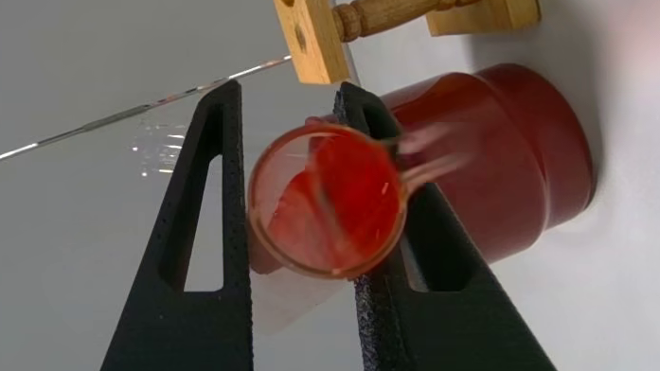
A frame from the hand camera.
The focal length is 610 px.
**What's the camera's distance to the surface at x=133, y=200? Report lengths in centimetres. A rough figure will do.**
42

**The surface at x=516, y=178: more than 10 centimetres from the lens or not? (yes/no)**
Yes.

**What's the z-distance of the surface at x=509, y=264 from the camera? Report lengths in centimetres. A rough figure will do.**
35

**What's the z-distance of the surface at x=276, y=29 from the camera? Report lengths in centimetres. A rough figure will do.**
43

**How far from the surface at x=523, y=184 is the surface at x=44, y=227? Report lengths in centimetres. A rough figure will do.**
32

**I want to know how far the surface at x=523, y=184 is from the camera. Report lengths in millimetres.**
236

